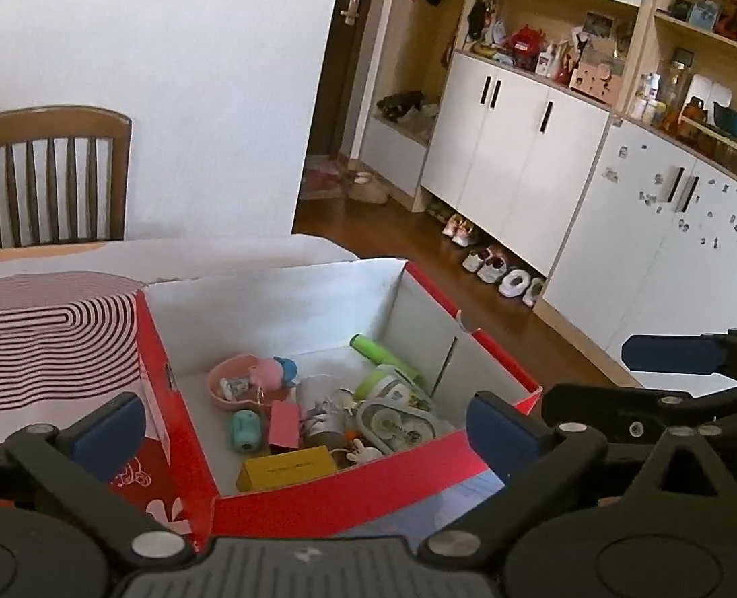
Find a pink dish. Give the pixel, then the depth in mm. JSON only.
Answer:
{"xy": [235, 380], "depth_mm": 434}

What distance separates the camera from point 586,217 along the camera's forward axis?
6.434 ft

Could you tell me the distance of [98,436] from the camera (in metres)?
0.096

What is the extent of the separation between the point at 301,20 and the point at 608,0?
1.397 metres

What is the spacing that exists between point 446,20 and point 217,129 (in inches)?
85.12

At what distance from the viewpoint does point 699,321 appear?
1592 millimetres

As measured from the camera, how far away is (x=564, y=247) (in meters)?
2.083

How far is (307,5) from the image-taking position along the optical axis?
3.779 feet

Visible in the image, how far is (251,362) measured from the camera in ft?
1.535

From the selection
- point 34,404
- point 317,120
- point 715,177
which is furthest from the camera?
point 317,120

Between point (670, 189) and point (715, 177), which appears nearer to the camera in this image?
point (715, 177)

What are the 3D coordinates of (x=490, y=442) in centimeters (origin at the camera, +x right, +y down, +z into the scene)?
(3.1, 3.5, 11.9)

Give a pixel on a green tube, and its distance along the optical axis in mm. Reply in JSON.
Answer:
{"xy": [383, 353], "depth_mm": 533}

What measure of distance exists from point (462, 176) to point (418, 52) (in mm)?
1030

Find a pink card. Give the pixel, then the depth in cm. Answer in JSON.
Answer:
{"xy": [284, 425], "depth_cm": 40.3}

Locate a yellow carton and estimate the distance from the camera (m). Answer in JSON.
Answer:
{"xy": [289, 467], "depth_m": 0.367}

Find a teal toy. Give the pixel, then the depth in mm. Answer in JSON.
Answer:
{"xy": [246, 430], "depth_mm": 398}

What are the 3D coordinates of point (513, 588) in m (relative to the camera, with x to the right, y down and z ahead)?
(0.019, 0.035, 0.053)

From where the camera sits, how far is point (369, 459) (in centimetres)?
40.6

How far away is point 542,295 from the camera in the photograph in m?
2.210

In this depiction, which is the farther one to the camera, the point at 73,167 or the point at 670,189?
the point at 670,189

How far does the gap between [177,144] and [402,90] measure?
7.275 feet
